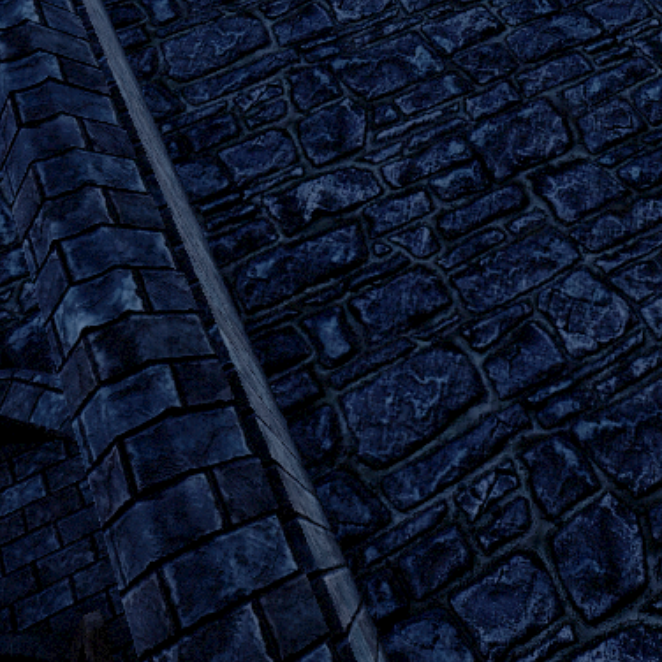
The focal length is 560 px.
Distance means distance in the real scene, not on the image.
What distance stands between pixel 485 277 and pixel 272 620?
280cm

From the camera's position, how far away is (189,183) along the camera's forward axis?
4326 millimetres

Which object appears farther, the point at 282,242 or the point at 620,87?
the point at 620,87

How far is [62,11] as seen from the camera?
2.64 metres

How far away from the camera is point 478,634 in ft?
10.1

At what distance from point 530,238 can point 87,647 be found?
3709 millimetres

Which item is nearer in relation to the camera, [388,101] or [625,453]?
[625,453]

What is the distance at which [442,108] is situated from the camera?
14.5 feet

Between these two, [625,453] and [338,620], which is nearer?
[338,620]

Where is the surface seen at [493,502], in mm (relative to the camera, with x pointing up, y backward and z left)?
(-1005, -3298, -974)

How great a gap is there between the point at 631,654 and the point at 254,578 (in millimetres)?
2473

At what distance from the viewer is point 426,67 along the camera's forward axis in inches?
180

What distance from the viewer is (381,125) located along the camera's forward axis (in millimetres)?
4385

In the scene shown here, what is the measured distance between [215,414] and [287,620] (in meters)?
0.64

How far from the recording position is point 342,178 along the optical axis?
13.9 feet

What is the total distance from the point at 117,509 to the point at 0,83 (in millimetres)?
1776

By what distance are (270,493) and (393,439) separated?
177 cm

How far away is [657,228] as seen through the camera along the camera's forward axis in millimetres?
3847

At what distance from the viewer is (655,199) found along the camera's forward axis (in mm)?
3933

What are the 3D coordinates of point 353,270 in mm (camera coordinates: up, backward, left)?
(436, -3941, -171)

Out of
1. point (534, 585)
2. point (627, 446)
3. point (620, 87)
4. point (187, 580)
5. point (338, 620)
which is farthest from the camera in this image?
point (620, 87)

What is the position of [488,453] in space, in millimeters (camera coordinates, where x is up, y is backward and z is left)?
(-740, -3402, -976)

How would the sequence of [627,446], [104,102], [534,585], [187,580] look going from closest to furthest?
[187,580], [104,102], [534,585], [627,446]
